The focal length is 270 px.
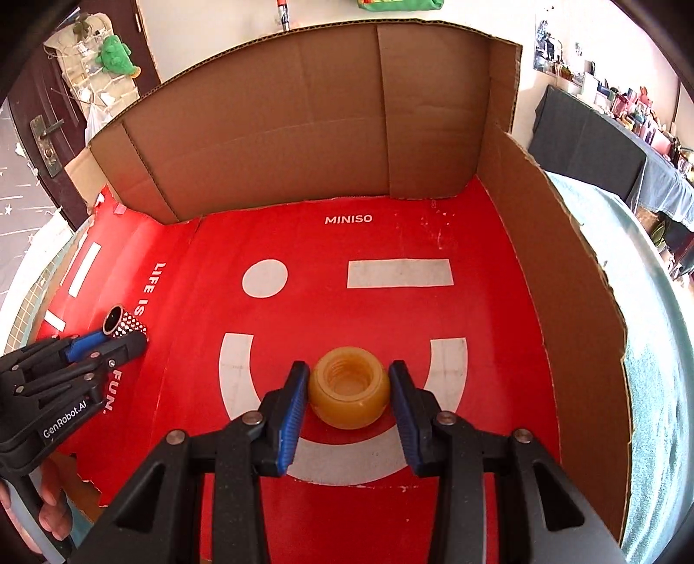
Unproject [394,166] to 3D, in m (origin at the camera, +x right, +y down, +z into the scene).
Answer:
(0.034, -0.097, 0.172)

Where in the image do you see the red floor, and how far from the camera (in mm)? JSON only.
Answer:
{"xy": [476, 312], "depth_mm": 138}

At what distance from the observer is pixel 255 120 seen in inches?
5.76

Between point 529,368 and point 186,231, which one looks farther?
point 186,231

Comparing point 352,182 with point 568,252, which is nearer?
point 568,252

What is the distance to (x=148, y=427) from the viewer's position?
0.119 meters

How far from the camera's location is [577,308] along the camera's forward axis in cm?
7.1

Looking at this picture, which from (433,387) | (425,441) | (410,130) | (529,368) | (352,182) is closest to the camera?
(425,441)

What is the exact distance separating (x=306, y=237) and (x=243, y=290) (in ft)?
0.193

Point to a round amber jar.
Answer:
[349, 392]

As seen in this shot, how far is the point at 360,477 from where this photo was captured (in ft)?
0.337

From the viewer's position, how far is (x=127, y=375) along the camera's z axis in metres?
0.139

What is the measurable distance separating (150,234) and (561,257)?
0.324m

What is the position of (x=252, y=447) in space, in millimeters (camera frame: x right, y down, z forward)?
(-27, 41, 63)

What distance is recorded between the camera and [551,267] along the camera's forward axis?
8.9 centimetres

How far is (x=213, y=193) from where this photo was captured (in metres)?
0.201

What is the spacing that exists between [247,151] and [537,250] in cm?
19.9

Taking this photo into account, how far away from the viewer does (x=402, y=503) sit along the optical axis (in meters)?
0.093

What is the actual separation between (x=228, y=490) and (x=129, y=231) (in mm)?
276
